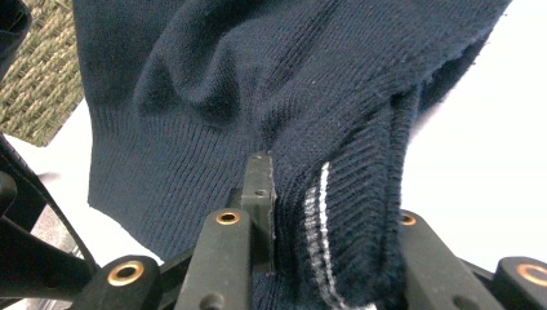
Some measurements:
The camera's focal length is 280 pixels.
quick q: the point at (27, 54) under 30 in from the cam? yes
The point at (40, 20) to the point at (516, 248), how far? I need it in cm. 40.7 cm
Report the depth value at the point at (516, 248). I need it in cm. 8.9 cm
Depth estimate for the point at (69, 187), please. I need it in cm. 26.1 cm
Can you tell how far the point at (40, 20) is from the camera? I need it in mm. 285 mm
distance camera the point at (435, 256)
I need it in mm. 62 mm
